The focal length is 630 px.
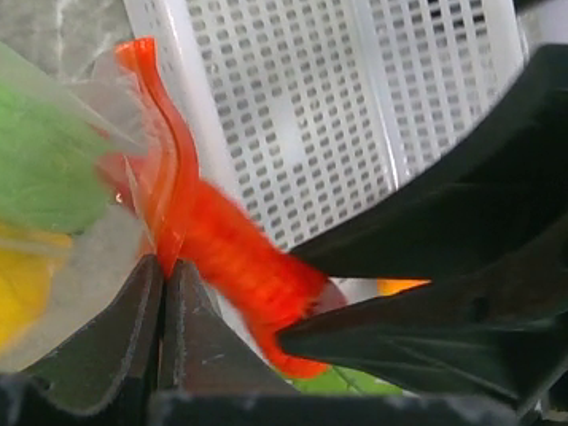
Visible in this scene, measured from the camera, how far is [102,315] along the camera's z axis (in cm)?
10.2

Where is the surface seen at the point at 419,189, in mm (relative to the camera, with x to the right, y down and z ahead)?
(43, -7, 207)

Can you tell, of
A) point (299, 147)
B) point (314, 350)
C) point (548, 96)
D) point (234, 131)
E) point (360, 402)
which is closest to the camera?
point (360, 402)

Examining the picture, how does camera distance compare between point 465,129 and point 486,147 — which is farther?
point 465,129

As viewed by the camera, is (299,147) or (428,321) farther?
(299,147)

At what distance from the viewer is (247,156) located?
42.3cm

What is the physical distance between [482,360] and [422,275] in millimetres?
36

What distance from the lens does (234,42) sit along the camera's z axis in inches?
16.24

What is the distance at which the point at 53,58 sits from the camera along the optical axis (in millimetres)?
337

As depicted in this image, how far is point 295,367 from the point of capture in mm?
234

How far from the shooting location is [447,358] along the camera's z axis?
0.207 metres

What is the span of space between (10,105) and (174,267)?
4.87 inches

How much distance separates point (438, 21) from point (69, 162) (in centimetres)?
32.2

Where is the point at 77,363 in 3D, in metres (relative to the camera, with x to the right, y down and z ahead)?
(-0.028, 0.020, 0.082)

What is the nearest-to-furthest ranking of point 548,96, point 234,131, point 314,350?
point 548,96 < point 314,350 < point 234,131

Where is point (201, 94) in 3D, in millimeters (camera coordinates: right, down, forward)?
(-38, -54, 280)

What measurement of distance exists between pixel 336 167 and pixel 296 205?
4.9cm

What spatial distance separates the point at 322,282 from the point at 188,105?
10.8 centimetres

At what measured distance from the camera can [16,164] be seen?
219 millimetres

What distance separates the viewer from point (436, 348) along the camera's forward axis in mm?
205

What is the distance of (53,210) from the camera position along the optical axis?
227 mm

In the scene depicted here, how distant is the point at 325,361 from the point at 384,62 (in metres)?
0.324

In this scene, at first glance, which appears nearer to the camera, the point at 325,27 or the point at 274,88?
the point at 274,88
